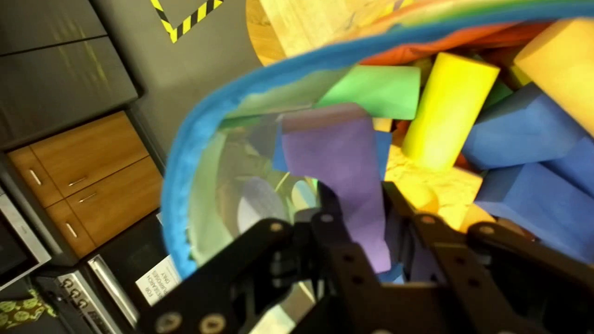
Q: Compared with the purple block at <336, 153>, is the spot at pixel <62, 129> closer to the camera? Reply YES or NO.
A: NO
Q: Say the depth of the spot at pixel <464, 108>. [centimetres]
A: 22.0 cm
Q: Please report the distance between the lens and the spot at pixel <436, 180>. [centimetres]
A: 25.6 cm
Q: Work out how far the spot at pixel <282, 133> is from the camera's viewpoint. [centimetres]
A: 15.3 cm
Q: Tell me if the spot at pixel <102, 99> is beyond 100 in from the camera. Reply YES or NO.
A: NO
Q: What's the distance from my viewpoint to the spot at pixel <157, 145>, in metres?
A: 2.510 m
